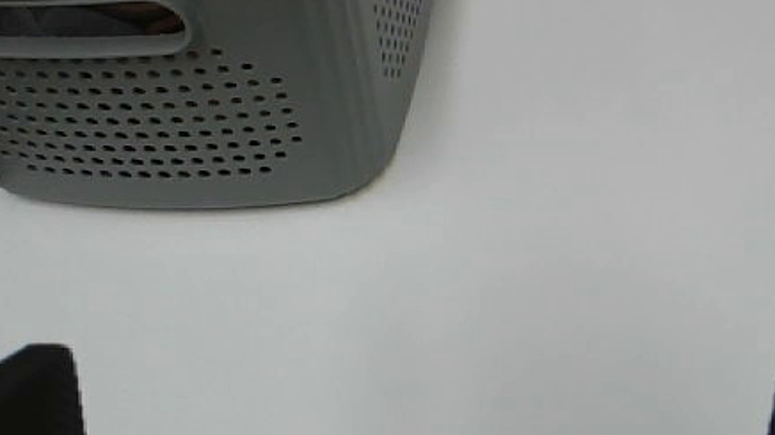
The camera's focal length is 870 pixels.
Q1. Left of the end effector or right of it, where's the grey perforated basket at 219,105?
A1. left

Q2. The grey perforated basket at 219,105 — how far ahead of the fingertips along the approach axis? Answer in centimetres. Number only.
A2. 28.1

